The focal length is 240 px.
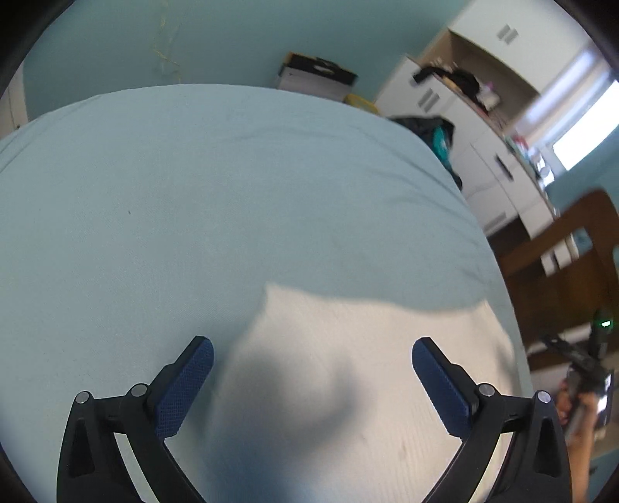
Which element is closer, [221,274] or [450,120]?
[221,274]

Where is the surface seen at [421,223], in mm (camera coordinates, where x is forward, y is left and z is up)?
(433, -216, 86)

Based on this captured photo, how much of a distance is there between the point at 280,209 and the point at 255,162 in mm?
96

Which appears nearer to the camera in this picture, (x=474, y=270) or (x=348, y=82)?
(x=474, y=270)

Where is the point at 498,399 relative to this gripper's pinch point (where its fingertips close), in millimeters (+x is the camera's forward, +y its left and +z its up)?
(-75, -66, -12)

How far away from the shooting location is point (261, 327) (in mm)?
236

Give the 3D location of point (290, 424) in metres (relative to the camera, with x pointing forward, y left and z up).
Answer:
(0.200, 0.021, -0.155)

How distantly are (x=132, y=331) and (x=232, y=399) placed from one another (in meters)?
0.119

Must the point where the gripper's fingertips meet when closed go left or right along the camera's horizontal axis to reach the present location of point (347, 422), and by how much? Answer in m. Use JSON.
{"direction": "right", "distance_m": 0.039}

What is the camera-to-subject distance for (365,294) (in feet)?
0.986

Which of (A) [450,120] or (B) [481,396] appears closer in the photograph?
(B) [481,396]

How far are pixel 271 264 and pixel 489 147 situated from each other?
1.275 metres

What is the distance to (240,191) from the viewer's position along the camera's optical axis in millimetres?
300

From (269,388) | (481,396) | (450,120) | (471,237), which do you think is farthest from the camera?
(450,120)

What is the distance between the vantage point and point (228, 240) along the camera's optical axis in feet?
0.869

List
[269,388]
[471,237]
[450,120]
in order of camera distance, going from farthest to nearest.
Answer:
[450,120]
[471,237]
[269,388]

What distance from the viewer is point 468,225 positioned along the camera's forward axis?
1.763 feet

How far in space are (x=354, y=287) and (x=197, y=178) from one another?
0.255 meters

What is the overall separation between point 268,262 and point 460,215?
53.4 centimetres

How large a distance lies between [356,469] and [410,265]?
0.995 ft

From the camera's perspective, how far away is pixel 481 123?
850mm

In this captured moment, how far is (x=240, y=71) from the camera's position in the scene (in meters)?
0.993

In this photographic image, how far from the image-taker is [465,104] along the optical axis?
0.884 metres

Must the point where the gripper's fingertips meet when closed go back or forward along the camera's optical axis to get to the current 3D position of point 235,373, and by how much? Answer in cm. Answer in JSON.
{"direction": "forward", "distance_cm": 7.4}

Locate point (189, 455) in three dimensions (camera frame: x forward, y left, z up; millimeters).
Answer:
(147, 111, -172)

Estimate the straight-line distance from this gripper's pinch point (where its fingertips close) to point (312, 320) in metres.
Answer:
0.128

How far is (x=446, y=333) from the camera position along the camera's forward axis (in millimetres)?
320
